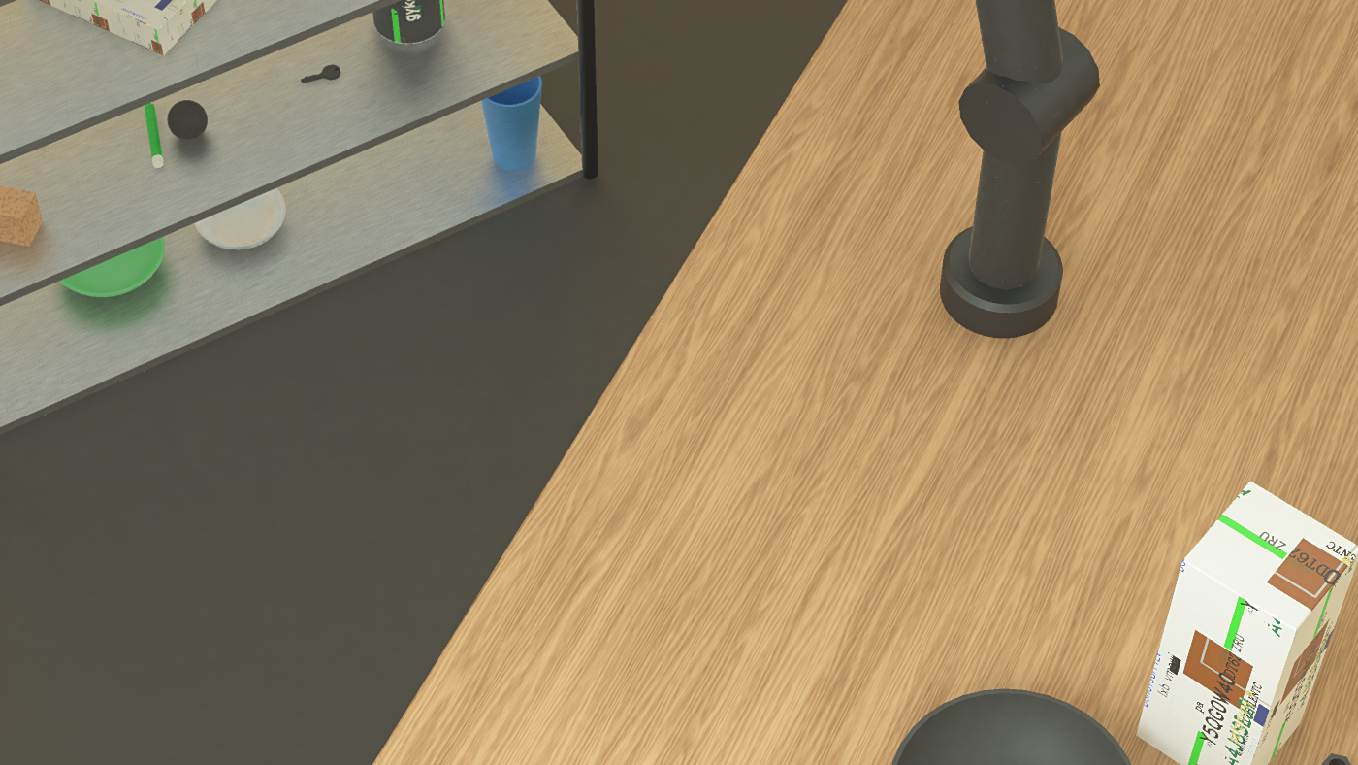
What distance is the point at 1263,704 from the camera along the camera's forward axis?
1.55 meters

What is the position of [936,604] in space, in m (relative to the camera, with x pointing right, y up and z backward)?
(0.161, -0.139, -1.716)

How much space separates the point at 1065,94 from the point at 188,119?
49.18 inches

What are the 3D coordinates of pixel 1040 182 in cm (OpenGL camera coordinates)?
(23.1, 12.8, -174.9)

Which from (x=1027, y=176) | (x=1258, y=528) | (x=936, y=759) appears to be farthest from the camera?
(x=1027, y=176)

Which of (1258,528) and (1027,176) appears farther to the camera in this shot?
(1027,176)

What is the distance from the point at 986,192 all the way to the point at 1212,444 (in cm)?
22.3

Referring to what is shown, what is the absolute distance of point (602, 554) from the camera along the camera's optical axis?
173.7 centimetres

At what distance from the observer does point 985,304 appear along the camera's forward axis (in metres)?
1.82

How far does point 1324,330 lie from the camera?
1.85m

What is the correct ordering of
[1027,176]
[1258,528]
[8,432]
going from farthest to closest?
[8,432] > [1027,176] > [1258,528]

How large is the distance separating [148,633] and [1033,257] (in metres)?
1.13

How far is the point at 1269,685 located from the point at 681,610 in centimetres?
37.6

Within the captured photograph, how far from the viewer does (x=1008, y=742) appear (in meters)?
1.64

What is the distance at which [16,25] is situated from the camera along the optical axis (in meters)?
2.58

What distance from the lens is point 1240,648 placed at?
1.53 m

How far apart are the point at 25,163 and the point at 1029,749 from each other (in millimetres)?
1445

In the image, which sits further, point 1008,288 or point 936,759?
point 1008,288

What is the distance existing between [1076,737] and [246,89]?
142.9 cm

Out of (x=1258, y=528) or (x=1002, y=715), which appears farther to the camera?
(x=1002, y=715)

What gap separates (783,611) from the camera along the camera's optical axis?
67.39 inches

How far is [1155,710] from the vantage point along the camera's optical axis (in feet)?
5.33

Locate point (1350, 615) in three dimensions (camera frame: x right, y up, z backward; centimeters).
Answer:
(42.0, -14.6, -171.2)
